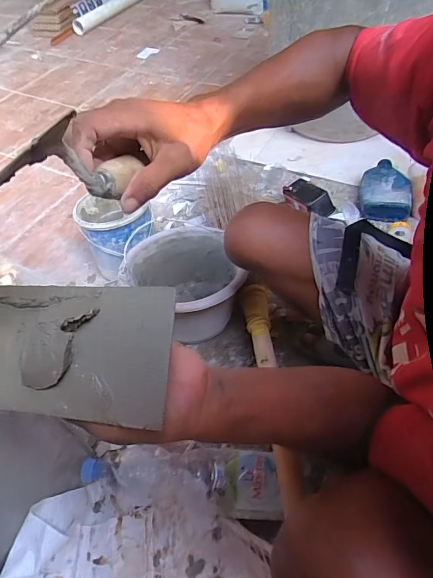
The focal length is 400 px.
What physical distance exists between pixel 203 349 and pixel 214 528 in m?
0.320

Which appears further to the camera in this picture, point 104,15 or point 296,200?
point 104,15

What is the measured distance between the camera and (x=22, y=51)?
1.924 m

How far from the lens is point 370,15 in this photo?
907 mm

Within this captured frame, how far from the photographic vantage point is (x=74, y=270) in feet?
3.525

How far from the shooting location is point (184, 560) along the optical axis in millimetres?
559

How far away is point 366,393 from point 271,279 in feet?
0.808

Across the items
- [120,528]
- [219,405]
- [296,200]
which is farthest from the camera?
[296,200]

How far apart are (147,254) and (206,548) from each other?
538 mm

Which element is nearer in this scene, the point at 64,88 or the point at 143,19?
the point at 64,88

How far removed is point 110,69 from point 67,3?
0.584 m

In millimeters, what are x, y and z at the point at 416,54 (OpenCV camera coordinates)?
(171, -200, 338)

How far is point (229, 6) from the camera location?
2032 mm

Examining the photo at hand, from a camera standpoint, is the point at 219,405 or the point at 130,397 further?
the point at 219,405

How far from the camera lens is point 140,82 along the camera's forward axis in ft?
5.596

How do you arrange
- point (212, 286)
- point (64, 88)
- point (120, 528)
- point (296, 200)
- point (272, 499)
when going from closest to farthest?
point (272, 499) < point (120, 528) < point (212, 286) < point (296, 200) < point (64, 88)

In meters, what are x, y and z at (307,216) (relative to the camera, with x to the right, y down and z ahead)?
(0.126, -0.100, 0.551)

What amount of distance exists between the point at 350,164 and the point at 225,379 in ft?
3.396

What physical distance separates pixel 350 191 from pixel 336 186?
4.1 cm

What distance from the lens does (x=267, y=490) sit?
0.545m

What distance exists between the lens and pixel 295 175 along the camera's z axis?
1166mm

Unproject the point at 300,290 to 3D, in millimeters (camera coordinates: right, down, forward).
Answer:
(120, 3, 567)

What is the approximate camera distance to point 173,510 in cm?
59.0
